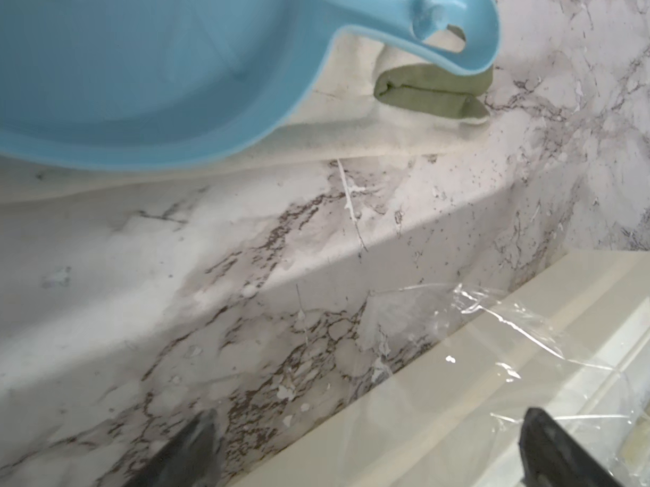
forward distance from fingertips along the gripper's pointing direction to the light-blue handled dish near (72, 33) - 6 cm.
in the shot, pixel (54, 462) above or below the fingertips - Below.
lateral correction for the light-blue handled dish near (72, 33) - Left.
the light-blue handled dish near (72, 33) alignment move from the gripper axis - Left: 9 cm, then up: 9 cm.
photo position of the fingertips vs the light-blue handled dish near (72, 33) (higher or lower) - Lower.
